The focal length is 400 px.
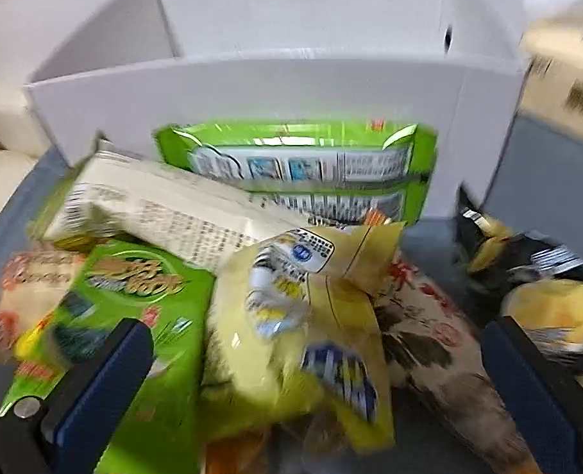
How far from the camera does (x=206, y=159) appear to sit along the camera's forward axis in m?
0.21

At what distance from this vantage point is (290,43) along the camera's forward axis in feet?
1.18

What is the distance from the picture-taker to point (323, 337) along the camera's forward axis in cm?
12.1

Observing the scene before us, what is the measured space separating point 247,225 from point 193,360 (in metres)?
0.07

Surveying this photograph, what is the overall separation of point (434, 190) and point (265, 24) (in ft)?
0.80

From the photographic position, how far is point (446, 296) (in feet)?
0.53

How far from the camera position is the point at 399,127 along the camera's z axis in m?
0.19

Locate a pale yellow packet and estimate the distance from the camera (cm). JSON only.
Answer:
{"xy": [289, 330], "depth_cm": 12.2}

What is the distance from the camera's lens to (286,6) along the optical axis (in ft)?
1.07

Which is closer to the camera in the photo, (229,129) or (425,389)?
(425,389)

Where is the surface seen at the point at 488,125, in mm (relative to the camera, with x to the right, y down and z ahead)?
(102, -57, 180)

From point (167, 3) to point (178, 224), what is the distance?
283 millimetres

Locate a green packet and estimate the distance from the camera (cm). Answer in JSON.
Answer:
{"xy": [301, 162], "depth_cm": 20.6}

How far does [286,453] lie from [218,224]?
121 mm

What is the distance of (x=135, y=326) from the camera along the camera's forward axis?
0.10m

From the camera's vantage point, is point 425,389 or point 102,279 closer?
point 425,389

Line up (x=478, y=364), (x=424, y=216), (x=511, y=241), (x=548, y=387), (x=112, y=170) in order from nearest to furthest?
1. (x=548, y=387)
2. (x=478, y=364)
3. (x=511, y=241)
4. (x=112, y=170)
5. (x=424, y=216)

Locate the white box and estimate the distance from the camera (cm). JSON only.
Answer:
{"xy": [256, 98], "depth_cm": 19.0}

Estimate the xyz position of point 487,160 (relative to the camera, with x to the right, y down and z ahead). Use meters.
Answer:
(0.110, -0.042, 0.201)

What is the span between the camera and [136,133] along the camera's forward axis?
221 millimetres
